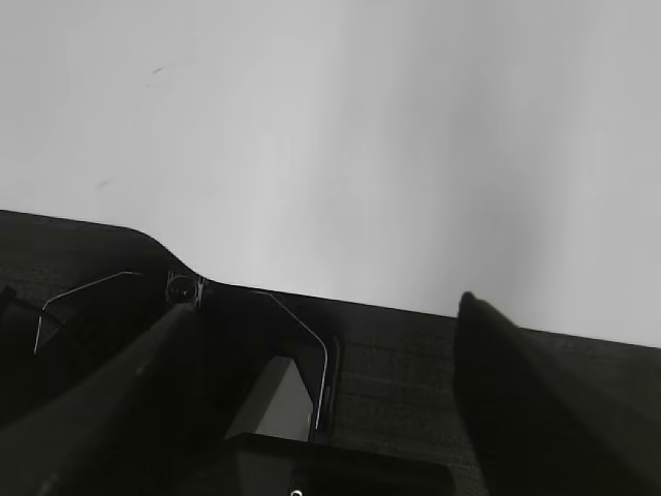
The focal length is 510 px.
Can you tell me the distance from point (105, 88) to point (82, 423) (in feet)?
0.943

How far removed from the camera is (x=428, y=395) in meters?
1.192

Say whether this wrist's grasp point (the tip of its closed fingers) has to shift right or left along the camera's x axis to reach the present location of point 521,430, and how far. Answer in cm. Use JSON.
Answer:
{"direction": "right", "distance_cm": 3.3}

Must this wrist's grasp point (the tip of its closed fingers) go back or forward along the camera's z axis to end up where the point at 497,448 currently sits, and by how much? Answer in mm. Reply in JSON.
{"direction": "back", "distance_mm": 23}

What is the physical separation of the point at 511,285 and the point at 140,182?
0.233 m

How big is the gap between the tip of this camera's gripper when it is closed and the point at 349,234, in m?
0.187

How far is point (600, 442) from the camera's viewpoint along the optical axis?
0.067 meters

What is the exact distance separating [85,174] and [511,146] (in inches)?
10.22

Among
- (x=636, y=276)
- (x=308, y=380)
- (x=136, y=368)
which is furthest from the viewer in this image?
(x=308, y=380)

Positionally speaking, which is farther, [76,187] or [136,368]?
[76,187]

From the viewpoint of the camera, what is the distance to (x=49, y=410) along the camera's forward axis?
0.076 meters

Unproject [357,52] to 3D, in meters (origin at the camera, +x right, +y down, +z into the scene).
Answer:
(0.015, -0.107, 0.307)

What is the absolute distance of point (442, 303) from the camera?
303 millimetres

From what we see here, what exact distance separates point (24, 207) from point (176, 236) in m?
0.096

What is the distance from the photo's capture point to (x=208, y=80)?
0.311 meters

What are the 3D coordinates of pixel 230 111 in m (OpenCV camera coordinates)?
(-0.062, -0.072, 0.311)

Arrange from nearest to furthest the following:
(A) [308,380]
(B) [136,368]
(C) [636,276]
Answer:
(B) [136,368] → (C) [636,276] → (A) [308,380]

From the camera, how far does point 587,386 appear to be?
8.3 cm

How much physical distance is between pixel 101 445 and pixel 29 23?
33.3cm

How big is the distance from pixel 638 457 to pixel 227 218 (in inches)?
10.62

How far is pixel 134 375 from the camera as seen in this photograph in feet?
0.281

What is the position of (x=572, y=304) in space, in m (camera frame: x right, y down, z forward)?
(0.141, 0.044, 0.299)

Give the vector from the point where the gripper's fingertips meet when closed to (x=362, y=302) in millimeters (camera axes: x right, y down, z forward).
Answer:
(19, 19, 185)

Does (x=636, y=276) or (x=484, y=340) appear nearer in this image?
(x=484, y=340)

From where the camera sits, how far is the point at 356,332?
3.920ft

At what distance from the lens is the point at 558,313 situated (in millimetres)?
300

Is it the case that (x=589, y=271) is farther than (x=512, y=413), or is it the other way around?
(x=589, y=271)
